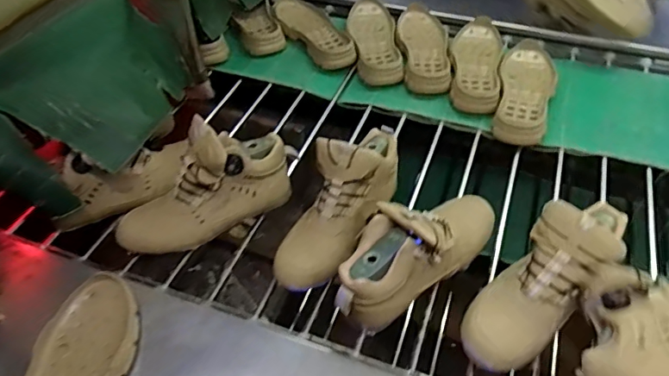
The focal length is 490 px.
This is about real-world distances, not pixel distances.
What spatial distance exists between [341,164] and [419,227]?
14.0 cm

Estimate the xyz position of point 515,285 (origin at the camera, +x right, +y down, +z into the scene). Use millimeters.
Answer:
(221, 119, 597)

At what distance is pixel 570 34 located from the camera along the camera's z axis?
1.029 metres

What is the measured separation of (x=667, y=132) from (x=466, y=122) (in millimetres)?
353

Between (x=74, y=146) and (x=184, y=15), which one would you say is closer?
(x=74, y=146)

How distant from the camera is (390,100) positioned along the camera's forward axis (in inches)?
36.69

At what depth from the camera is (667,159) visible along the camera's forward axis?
0.820 m

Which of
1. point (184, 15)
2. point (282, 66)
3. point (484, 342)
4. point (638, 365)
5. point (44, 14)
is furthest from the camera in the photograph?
point (282, 66)

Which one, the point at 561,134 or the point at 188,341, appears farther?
the point at 561,134

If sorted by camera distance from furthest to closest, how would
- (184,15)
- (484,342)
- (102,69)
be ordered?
(184,15), (102,69), (484,342)

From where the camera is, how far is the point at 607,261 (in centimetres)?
54.2

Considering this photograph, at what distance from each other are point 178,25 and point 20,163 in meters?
0.325

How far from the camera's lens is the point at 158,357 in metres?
0.577

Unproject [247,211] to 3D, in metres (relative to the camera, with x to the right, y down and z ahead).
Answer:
(-0.127, 0.035, 0.712)

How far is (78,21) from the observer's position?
2.250 feet

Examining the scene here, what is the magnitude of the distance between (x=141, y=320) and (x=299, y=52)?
634mm

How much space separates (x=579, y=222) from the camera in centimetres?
56.3

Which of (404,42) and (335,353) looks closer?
(335,353)

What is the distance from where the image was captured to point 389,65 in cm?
96.5

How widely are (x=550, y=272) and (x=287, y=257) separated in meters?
0.324

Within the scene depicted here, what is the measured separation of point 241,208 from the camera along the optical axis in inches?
27.66

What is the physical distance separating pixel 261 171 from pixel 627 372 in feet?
1.605

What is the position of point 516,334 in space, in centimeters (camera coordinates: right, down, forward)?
(21.5, 17.2, 57.3)
